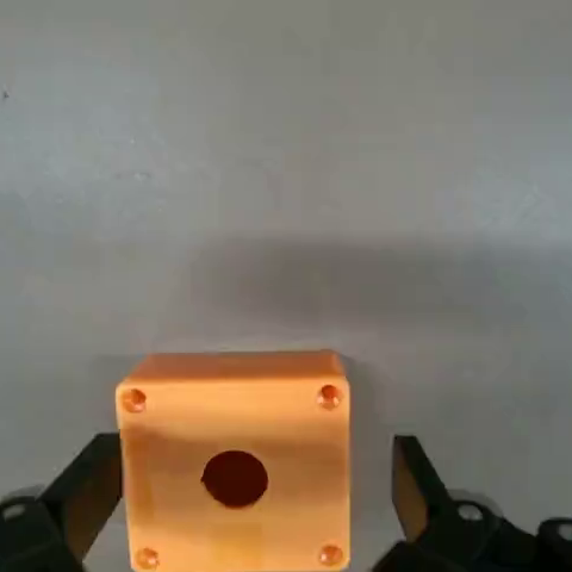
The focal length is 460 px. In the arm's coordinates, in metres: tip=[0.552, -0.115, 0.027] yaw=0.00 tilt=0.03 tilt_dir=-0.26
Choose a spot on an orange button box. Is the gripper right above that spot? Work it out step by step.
Orange button box: pixel (235, 459)
Spot straight below the gripper: (260, 442)
Gap right in the image ≈ -0.008 m
Gap up in the image ≈ -0.005 m
Image right, in the arm's axes = (cos(yaw), sin(yaw)) = (cos(0.00), sin(0.00)) = (1.000, 0.000)
Image up, in the arm's axes = (-sin(yaw), cos(yaw)) = (0.000, 1.000)
Move = gap right * image right + gap up * image up = -0.008 * (1.000, 0.000) + (-0.005) * (0.000, 1.000) = (-0.008, -0.005) m
Target = tip + move = (0.552, -0.115) + (-0.008, -0.005) = (0.544, -0.120) m
Length of the move = sqrt((-0.008)^2 + (-0.005)^2) = 0.009 m
Lined up (within 0.02 m)? 0.009 < 0.02, so yes
